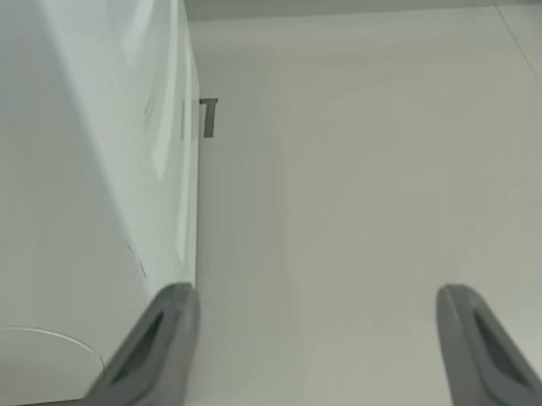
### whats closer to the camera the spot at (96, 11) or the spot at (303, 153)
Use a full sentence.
Of the spot at (303, 153) and the spot at (96, 11), the one nearer the lens is the spot at (96, 11).

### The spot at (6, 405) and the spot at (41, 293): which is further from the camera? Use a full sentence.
Ranking the spot at (6, 405) and the spot at (41, 293) by depth, the farther comes out as the spot at (6, 405).

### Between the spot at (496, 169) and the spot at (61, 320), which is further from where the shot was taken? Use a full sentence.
Between the spot at (61, 320) and the spot at (496, 169), the greater distance from the camera belongs to the spot at (496, 169).

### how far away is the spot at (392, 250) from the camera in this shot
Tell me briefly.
The depth at the spot at (392, 250) is 22.5 inches.

